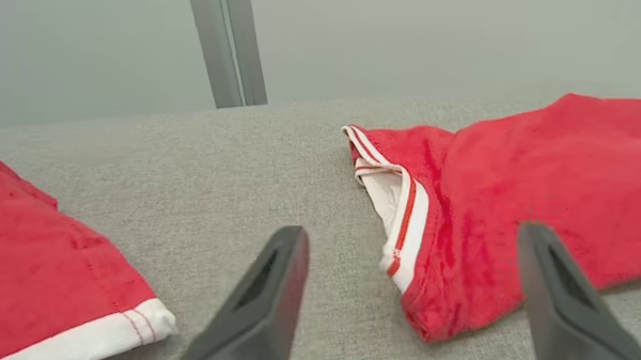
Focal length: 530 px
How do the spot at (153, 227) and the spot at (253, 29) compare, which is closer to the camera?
the spot at (153, 227)
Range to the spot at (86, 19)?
about 723mm
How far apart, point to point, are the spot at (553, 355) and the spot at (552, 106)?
about 294mm
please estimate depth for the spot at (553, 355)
about 77mm
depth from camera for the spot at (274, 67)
about 771mm
